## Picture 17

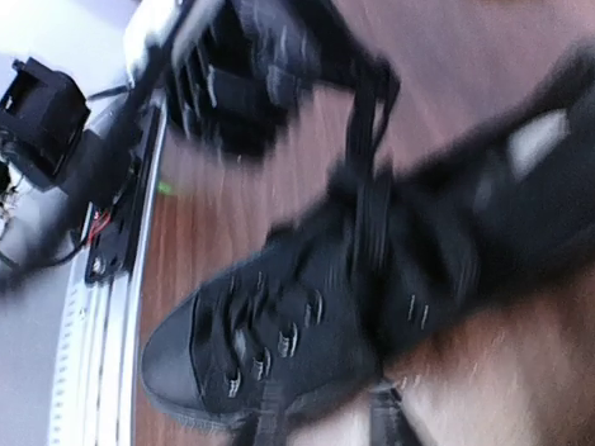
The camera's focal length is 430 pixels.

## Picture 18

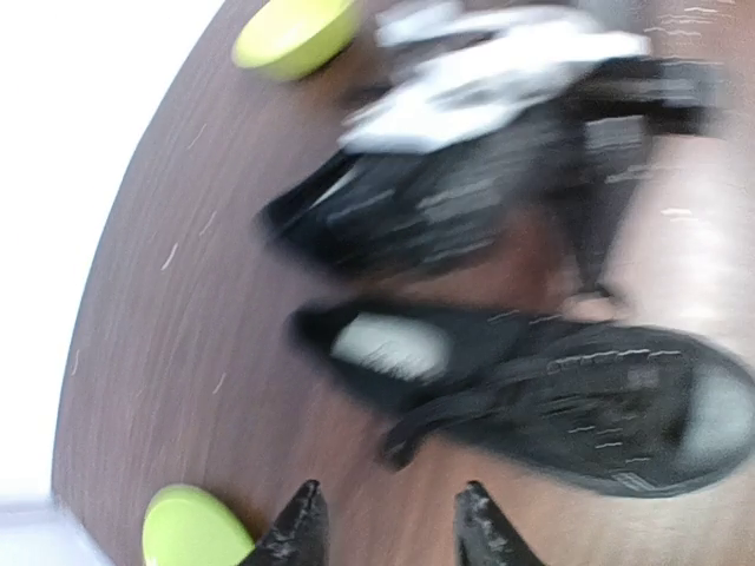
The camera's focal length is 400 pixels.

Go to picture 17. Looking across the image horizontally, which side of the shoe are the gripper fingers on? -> Left
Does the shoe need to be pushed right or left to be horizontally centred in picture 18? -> Left
